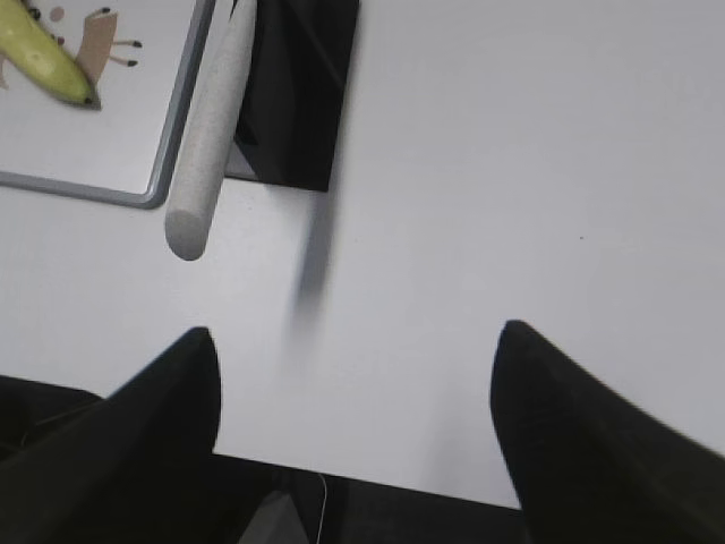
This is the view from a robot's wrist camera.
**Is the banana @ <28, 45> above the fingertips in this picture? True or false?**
True

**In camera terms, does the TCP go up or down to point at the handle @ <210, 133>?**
Up

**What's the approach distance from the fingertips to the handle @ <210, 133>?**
15 centimetres

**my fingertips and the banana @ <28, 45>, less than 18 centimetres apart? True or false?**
False

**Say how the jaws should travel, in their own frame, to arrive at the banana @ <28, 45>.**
22 centimetres to the left; 4 centimetres up; 31 centimetres forward

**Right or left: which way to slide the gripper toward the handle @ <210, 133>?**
Left

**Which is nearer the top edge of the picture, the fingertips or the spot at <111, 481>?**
The fingertips

